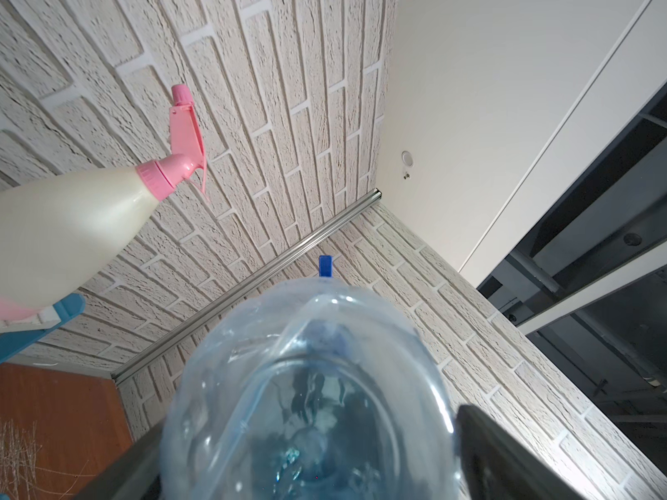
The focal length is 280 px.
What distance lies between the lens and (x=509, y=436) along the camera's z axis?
0.248 ft

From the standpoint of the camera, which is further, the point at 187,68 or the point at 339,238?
the point at 339,238

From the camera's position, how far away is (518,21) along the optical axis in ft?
1.753

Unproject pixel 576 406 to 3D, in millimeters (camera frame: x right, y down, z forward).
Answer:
(585, 352, 682)

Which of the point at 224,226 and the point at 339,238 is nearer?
the point at 224,226

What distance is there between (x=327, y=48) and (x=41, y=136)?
1.529 feet

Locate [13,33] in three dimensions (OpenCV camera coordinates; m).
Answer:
(-0.338, -0.214, 0.294)

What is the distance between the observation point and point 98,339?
2.073 feet

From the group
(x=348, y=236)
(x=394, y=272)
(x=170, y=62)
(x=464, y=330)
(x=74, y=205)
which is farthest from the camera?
(x=348, y=236)

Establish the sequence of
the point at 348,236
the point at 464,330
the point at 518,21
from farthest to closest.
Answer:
1. the point at 348,236
2. the point at 464,330
3. the point at 518,21

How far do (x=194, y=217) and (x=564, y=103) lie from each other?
756 mm

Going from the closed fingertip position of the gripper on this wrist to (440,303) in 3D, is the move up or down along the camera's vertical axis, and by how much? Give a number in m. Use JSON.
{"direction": "down", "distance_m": 0.095}

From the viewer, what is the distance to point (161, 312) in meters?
0.709

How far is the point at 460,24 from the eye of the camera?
0.601 m

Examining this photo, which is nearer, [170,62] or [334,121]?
[170,62]

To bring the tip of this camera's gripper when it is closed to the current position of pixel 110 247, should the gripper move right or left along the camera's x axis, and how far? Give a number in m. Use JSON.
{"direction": "left", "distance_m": 0.179}

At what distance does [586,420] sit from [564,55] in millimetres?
737

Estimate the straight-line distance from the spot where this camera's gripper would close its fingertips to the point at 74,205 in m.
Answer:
0.231

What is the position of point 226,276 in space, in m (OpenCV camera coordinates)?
(-0.303, 0.073, 0.784)

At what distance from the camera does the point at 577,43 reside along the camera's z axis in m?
0.496

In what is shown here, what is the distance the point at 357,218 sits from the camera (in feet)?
3.188

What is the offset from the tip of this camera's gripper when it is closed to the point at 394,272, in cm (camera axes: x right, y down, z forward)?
(18.7, 1.5, 77.8)

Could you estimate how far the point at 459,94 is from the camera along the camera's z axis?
674 mm

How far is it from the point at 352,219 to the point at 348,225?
0.027 metres

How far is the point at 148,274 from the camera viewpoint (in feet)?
1.999

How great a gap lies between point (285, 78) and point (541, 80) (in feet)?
1.586

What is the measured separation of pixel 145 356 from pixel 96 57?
696mm
